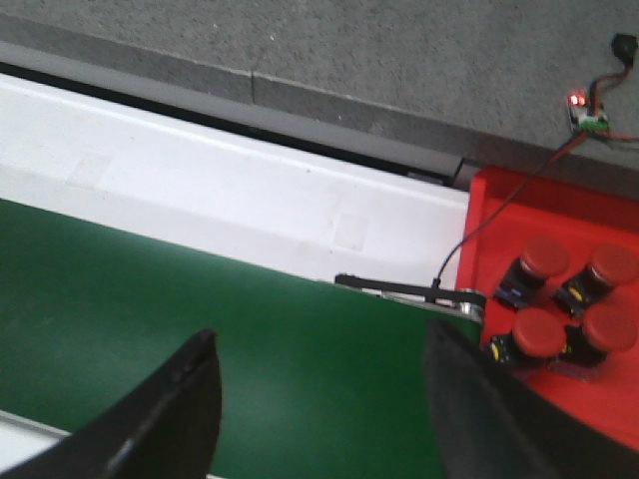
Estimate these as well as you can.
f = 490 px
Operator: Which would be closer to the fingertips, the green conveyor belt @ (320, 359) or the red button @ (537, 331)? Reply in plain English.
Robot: Closest is the green conveyor belt.
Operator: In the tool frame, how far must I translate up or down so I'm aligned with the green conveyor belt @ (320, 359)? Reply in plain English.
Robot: It's 5.3 inches down.
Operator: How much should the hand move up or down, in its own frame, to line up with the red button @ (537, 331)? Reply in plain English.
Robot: The gripper should go 4.8 inches down.
